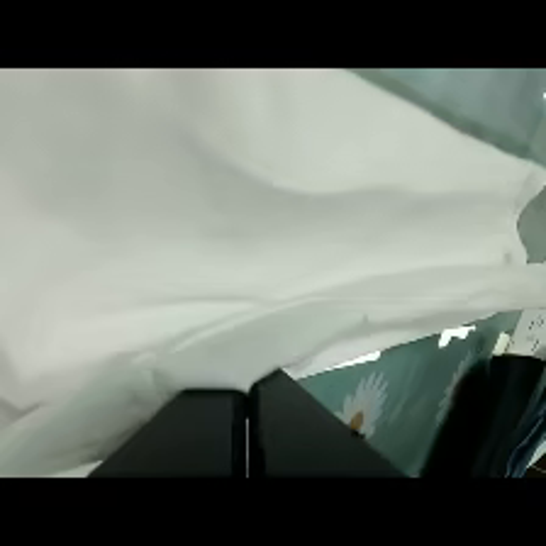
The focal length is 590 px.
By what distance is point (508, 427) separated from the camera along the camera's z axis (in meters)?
0.84

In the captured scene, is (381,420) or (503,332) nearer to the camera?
(381,420)

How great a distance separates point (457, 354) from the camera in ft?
2.31

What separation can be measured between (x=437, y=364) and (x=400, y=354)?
122 mm

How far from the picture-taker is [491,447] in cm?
83.2

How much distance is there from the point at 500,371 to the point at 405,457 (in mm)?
239

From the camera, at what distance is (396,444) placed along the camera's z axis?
65.9 centimetres

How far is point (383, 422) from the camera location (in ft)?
1.97

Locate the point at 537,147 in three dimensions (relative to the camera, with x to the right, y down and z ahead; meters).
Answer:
(0.296, -0.142, 0.613)

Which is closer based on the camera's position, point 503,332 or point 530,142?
point 530,142

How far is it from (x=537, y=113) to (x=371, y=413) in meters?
0.34

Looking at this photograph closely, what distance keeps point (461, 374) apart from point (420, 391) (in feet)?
0.43

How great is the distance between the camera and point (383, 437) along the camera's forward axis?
0.62 meters

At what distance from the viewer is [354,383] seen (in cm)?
50.5

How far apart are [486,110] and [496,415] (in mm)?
506

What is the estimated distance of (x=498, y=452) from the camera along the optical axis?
83.5cm

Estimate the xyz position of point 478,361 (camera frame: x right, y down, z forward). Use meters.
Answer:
(0.305, 0.108, 0.797)

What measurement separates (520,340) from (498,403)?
0.13 m

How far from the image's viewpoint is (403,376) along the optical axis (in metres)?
0.59

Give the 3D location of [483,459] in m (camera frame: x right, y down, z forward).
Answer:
(0.325, 0.251, 0.830)
